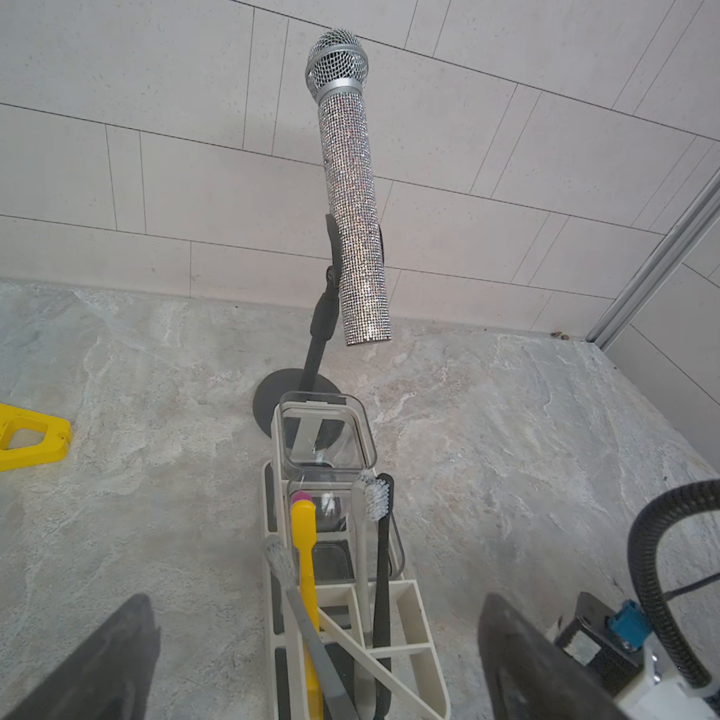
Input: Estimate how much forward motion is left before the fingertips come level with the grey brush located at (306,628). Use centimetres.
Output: About 7 centimetres
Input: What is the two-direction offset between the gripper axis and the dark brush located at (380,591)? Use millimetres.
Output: 36 millimetres right, then 121 millimetres down
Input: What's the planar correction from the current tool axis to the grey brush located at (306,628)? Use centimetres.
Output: 1 centimetre left, then 12 centimetres down
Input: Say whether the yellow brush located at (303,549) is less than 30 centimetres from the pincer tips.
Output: Yep
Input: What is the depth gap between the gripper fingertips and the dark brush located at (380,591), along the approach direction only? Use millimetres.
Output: About 94 millimetres
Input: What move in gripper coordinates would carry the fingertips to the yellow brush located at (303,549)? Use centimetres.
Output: 1 centimetre left, then 11 centimetres down, then 11 centimetres forward
